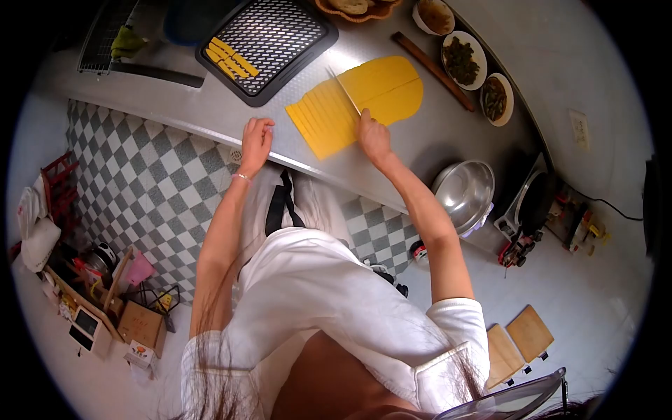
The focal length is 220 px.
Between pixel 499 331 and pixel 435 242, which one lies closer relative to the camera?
pixel 435 242

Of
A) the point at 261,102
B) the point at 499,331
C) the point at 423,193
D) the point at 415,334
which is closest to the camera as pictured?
the point at 415,334

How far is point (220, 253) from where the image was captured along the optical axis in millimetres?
315

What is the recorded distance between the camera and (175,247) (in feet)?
4.765

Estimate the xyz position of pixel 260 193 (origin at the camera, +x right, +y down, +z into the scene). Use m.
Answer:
(-0.191, -0.044, 0.545)

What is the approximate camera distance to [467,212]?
0.653m

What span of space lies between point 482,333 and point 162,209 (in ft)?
6.087

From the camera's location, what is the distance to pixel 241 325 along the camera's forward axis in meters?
0.188

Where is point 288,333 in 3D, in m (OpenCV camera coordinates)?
(-0.047, 0.129, 0.197)

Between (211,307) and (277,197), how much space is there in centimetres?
29.1

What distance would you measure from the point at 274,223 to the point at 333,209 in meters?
0.180

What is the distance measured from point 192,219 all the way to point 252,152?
125.8cm

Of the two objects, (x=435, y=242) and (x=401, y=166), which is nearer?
(x=435, y=242)

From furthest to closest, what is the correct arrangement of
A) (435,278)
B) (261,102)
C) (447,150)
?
(447,150)
(261,102)
(435,278)

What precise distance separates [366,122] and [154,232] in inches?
72.65

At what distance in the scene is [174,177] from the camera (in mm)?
1143

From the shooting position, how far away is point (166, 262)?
1.511 m

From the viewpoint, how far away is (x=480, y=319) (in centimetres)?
20.2

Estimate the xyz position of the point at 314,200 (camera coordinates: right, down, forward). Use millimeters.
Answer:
(-47, -26, 550)

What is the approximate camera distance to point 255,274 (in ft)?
1.106

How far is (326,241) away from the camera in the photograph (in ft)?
1.298

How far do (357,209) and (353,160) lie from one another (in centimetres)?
101.6
